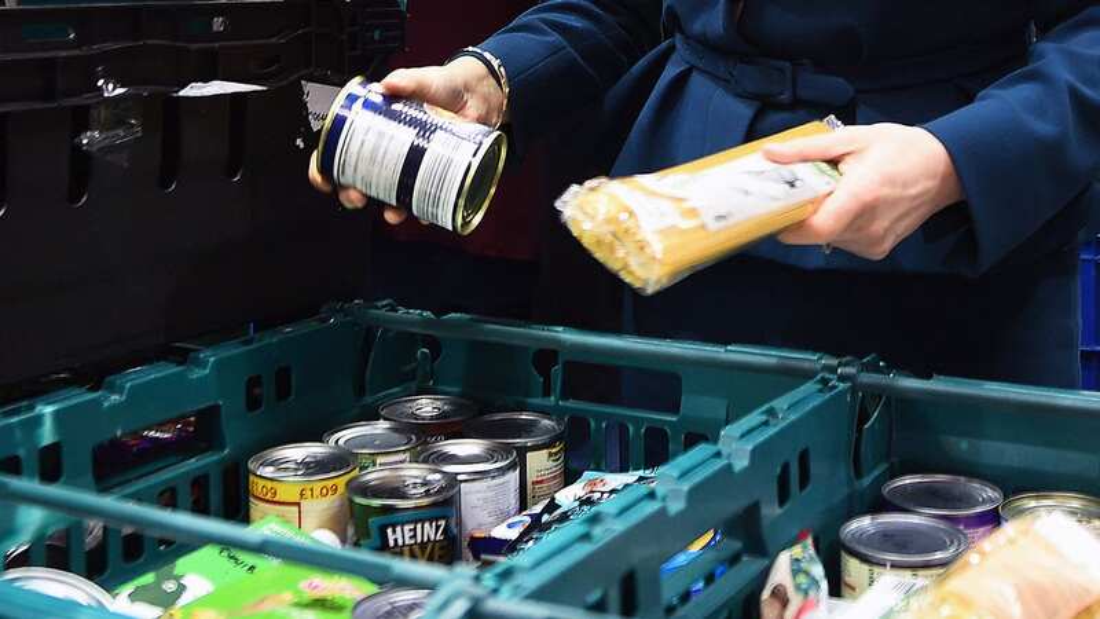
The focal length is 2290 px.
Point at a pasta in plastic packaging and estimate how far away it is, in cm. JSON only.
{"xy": [695, 211], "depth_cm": 129.1}
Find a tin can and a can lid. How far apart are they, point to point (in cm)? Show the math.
Tin can: pixel (411, 156), depth ≈ 140.8 cm
Can lid: pixel (904, 539), depth ≈ 136.4 cm
Gap across the image ≈ 37.5 cm
Depth gap = 140.8 - 136.4 = 4.4 cm
Distance = √(gap across the image² + depth gap²) = √(37.5² + 4.4²) = 37.8 cm
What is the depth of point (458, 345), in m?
1.662
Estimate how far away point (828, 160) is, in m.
1.371
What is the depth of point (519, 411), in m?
1.618
